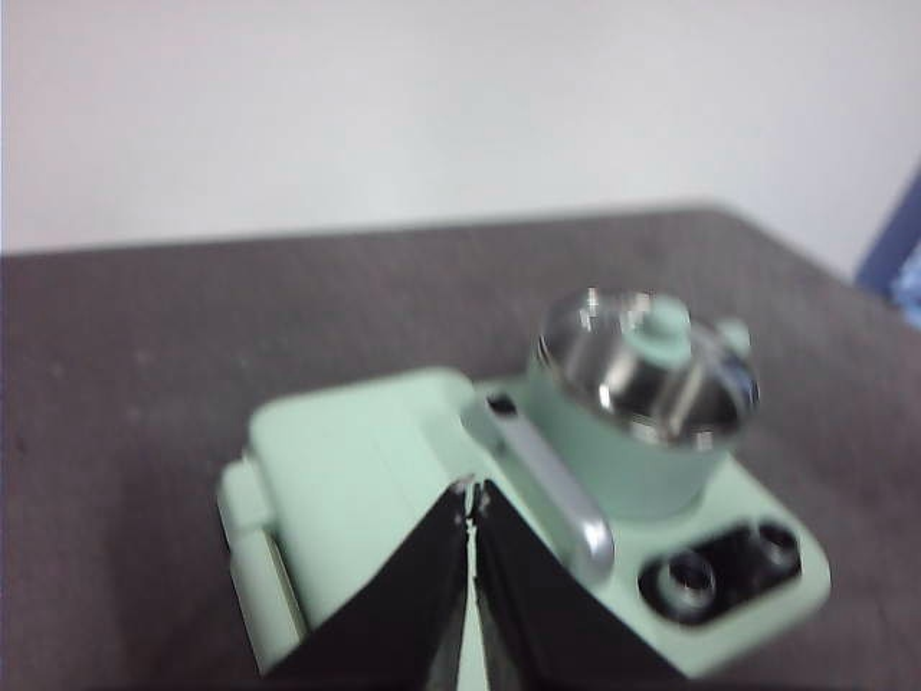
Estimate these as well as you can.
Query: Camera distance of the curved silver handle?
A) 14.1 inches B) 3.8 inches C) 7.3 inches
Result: A) 14.1 inches
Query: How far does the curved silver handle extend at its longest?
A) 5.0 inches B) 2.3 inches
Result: A) 5.0 inches
